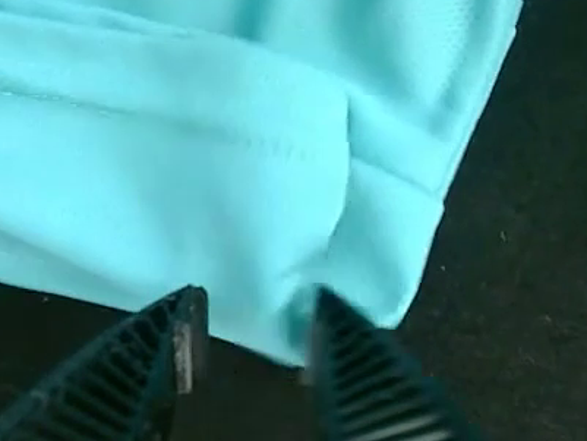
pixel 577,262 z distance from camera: 0.17 m
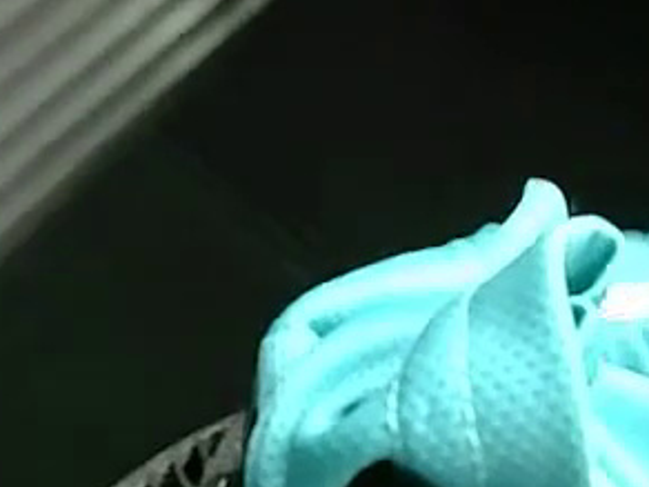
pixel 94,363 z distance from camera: 0.45 m
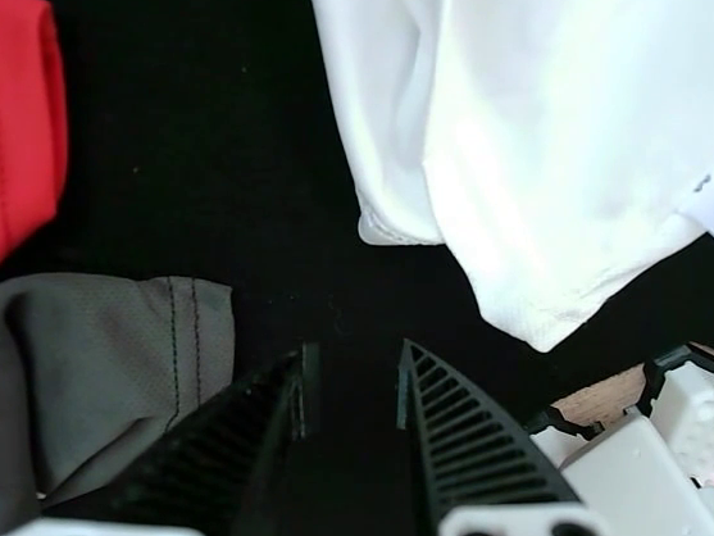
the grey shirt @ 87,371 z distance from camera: 0.19 m
